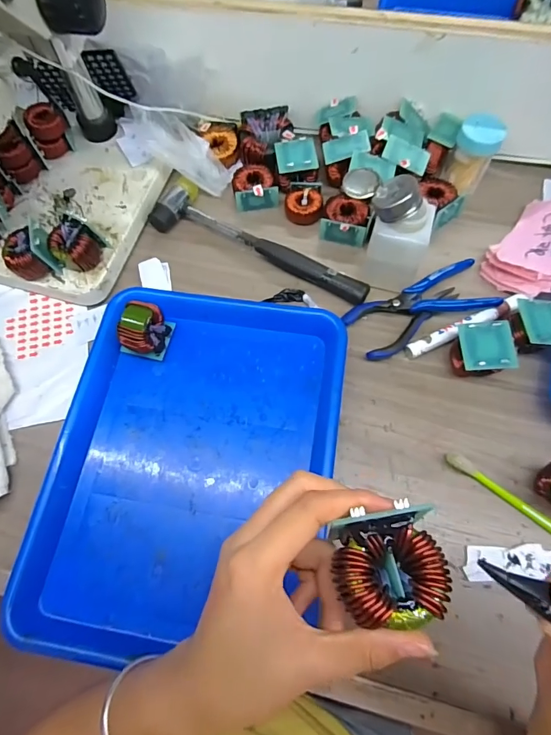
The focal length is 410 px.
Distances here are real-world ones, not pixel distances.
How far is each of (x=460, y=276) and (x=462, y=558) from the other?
286 millimetres

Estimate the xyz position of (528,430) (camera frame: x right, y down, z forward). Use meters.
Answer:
(0.237, 0.059, 0.391)

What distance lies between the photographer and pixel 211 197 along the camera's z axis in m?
0.517

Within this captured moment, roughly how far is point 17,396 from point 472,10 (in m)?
0.819

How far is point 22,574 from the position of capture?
1.074ft

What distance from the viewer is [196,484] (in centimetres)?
37.3

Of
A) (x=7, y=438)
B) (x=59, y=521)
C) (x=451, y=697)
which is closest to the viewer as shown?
(x=451, y=697)

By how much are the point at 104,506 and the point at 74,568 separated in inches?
2.19

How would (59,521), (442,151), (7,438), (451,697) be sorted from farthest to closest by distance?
1. (442,151)
2. (7,438)
3. (59,521)
4. (451,697)

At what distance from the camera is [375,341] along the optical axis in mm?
429

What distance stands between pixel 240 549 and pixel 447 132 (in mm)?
493

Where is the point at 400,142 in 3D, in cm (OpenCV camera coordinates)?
(14.0, -25.2, 47.1)

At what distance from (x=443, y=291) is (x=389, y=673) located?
35.9 centimetres

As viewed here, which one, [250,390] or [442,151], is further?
[442,151]

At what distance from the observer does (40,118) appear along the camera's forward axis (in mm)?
478

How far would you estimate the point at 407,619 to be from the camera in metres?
0.162

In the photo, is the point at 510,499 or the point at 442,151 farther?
the point at 442,151

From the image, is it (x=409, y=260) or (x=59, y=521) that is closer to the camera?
(x=59, y=521)

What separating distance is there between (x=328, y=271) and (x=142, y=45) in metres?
0.359

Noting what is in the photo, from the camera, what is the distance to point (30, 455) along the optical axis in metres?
0.390

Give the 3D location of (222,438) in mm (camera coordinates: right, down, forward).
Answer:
(-51, 68, 391)

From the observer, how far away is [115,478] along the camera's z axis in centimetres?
37.8

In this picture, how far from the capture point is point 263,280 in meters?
0.461
